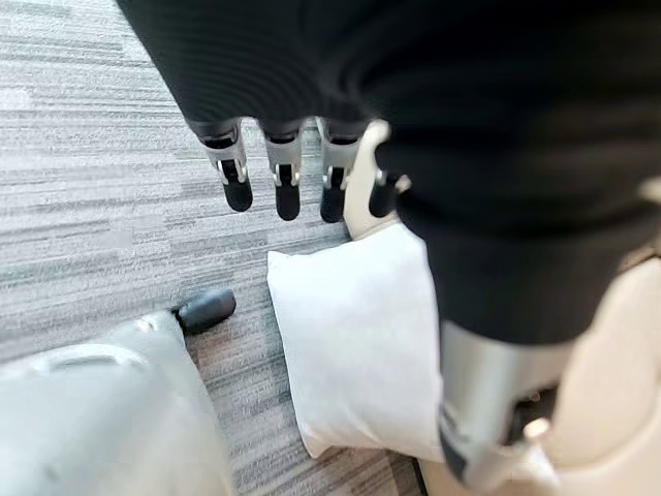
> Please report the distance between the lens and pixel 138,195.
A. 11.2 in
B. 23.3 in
B. 23.3 in
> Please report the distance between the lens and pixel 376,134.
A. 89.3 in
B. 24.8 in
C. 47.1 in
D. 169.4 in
B. 24.8 in
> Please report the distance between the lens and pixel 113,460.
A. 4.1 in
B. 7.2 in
B. 7.2 in
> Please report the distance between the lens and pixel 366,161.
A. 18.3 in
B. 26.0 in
B. 26.0 in
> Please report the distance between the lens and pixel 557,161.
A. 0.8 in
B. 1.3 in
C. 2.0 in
C. 2.0 in
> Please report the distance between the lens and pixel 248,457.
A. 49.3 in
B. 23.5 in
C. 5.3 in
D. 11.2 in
B. 23.5 in
